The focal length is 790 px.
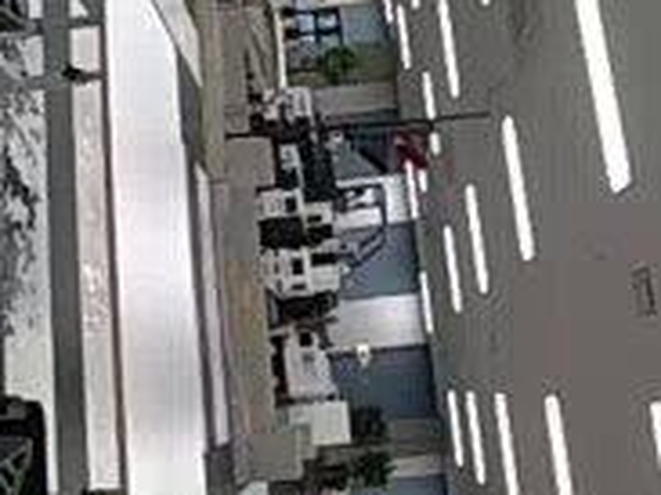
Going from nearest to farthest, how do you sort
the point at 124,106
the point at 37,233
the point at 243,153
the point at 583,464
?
the point at 124,106, the point at 37,233, the point at 583,464, the point at 243,153

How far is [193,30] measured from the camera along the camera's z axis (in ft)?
21.88

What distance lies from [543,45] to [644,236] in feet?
6.29

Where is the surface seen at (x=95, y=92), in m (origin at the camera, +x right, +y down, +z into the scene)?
(-1.123, -0.744, 3.701)

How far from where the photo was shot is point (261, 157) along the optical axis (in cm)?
683.0

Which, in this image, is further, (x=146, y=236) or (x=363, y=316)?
(x=363, y=316)

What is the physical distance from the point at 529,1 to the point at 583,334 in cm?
241.1

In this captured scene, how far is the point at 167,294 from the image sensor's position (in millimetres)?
1614

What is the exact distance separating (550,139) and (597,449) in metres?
2.15

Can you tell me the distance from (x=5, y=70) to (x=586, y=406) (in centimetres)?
468.3

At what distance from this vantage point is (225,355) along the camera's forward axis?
676.8 centimetres

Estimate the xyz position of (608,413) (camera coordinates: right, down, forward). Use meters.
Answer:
(1.741, 1.041, 4.991)

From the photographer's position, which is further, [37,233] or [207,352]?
[207,352]

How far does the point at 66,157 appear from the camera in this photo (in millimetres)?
3215

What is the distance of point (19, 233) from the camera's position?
2.67 meters

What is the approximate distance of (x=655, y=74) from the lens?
3783 millimetres

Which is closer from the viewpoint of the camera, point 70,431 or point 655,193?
point 70,431

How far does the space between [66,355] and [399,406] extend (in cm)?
743.3

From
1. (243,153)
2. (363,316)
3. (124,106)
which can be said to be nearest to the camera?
(124,106)

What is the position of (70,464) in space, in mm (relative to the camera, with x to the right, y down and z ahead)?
(-969, 807, 2909)

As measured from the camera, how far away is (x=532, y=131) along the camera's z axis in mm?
5990

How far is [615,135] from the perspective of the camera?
4281 millimetres

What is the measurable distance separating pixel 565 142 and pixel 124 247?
439.9cm
